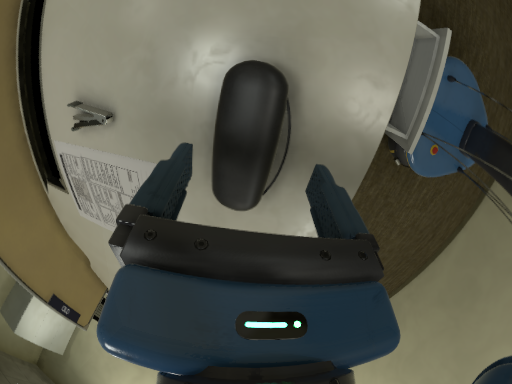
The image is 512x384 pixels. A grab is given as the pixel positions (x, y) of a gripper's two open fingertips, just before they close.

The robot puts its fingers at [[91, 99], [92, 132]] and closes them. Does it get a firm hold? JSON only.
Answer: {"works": true}

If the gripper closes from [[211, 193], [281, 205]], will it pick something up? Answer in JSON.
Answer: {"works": false, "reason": "off_balance"}

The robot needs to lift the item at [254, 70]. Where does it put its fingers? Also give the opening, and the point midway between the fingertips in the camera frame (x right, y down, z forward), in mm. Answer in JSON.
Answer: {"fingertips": [[210, 131], [296, 149]], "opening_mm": 90, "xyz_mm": [-4, -53, 194]}

